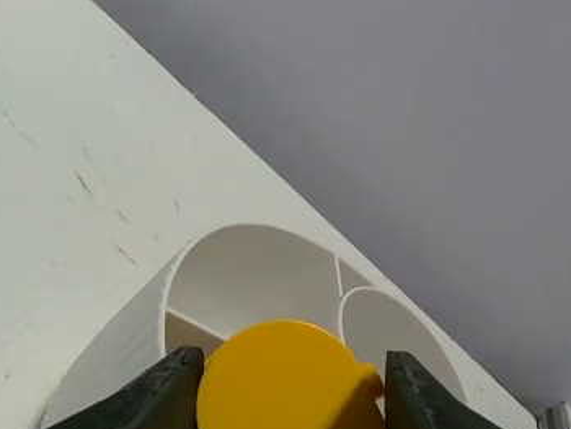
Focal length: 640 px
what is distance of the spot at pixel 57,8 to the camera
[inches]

16.7 inches.

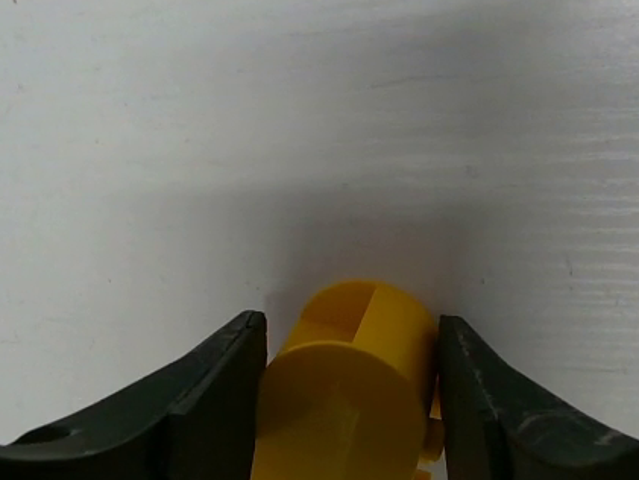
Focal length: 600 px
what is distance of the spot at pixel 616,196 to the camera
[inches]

4.9 inches.

